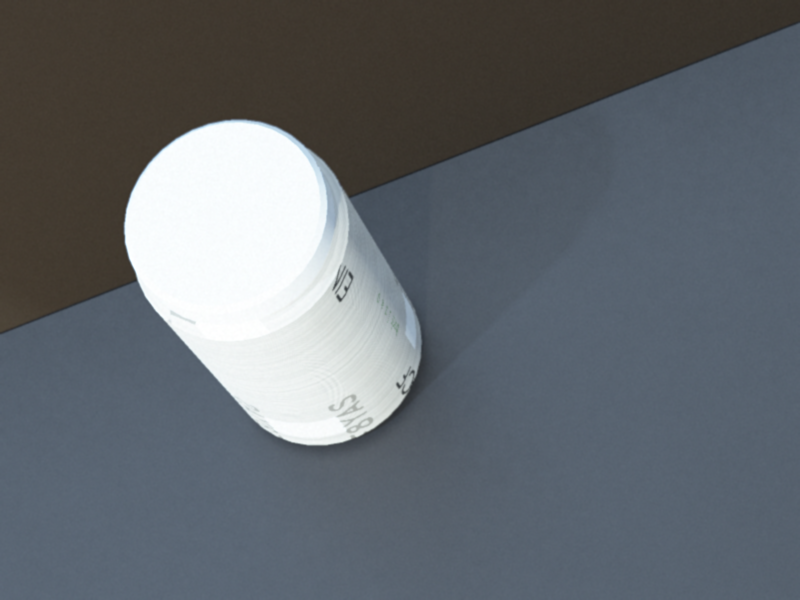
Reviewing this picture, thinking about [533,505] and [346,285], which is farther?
[533,505]

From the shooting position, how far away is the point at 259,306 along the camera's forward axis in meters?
0.773

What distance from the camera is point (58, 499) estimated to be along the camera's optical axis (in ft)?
3.018

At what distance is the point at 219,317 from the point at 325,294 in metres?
0.038

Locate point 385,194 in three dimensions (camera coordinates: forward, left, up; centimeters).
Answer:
(93.7, 0.6, 4.3)

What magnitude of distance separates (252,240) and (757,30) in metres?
0.896

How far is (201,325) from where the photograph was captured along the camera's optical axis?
789 millimetres

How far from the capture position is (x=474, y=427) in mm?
891

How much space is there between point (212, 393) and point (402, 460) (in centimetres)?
8.6

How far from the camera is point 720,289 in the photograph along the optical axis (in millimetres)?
889

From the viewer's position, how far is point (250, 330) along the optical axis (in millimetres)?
786

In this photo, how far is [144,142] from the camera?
1.487 metres

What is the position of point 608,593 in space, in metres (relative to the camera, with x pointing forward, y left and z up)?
(0.855, -0.078, -0.110)

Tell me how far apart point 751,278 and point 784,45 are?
10.2cm

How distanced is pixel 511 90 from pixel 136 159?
0.266 metres

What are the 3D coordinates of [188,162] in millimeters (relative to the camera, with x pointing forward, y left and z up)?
(795, 74, 48)

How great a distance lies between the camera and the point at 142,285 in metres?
0.803

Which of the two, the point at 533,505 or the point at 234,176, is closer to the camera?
the point at 234,176

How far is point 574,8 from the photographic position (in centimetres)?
150.2

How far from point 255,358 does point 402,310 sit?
0.284 feet
